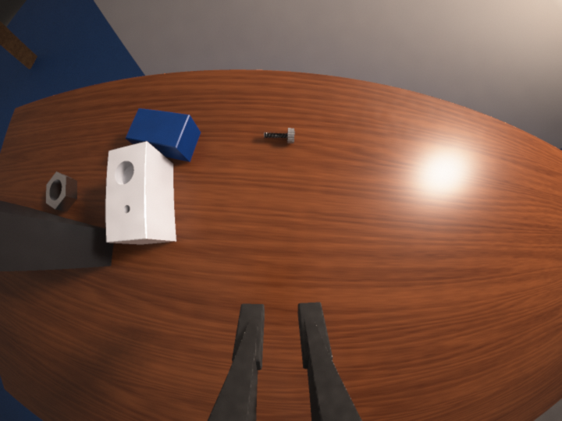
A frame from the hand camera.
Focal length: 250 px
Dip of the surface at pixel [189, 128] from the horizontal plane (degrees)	89 degrees
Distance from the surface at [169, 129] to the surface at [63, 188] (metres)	0.15m
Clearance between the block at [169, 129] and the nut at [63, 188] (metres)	0.10m
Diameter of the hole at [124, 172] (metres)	0.02m
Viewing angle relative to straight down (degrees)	8 degrees
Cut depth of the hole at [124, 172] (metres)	0.01m
